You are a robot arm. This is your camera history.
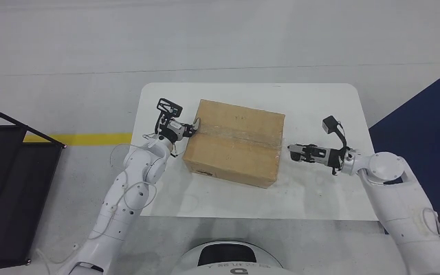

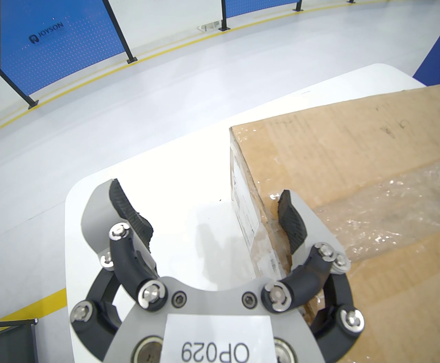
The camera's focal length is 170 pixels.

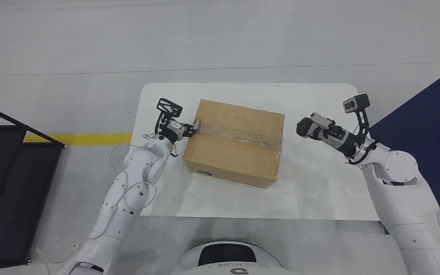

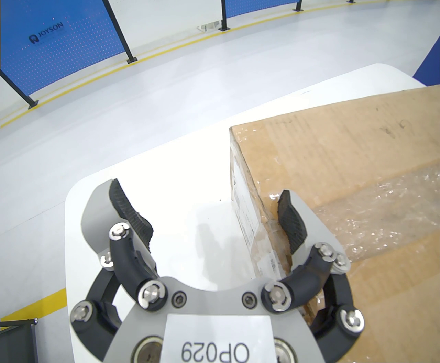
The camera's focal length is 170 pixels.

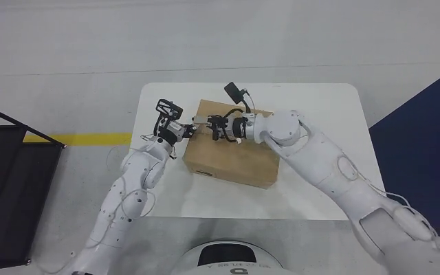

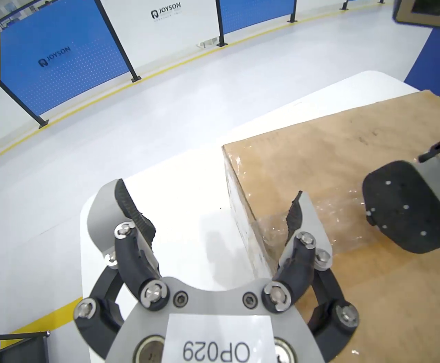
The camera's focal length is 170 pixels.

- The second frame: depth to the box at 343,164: 130 mm.
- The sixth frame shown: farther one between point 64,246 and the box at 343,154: Point 64,246.
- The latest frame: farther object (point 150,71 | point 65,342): Point 150,71.
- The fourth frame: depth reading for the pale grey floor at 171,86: 1680 mm.
